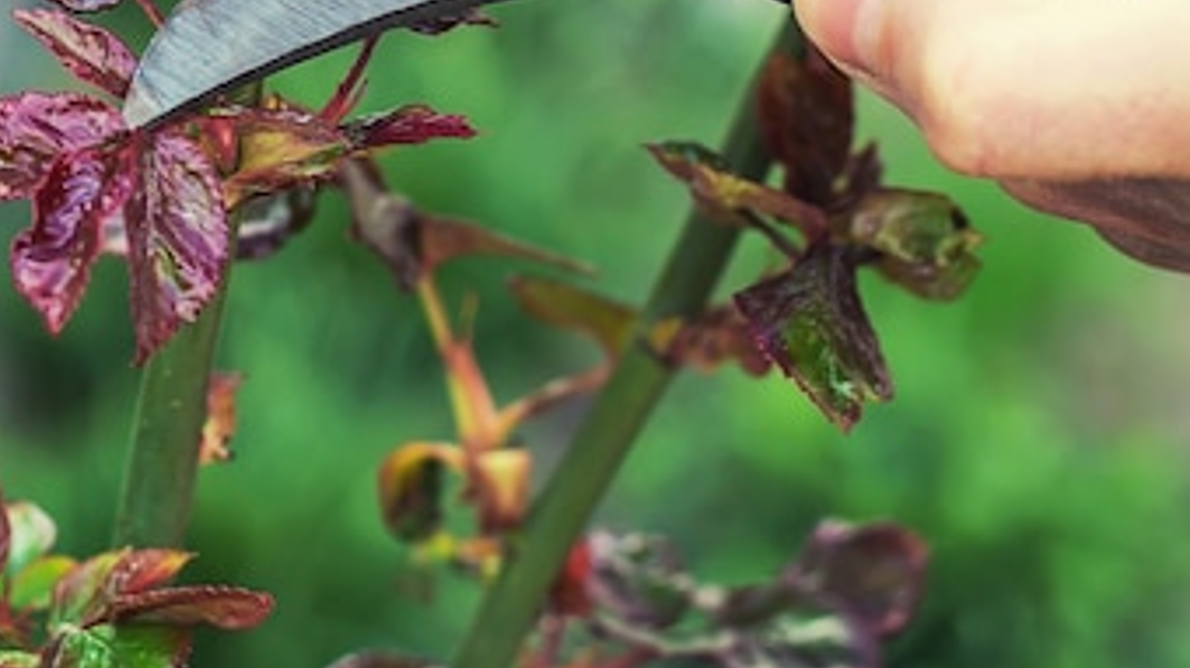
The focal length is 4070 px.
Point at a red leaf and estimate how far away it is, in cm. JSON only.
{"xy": [173, 236], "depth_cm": 43.1}
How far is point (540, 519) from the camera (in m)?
0.552
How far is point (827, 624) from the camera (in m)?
0.580
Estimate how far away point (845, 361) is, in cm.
47.5
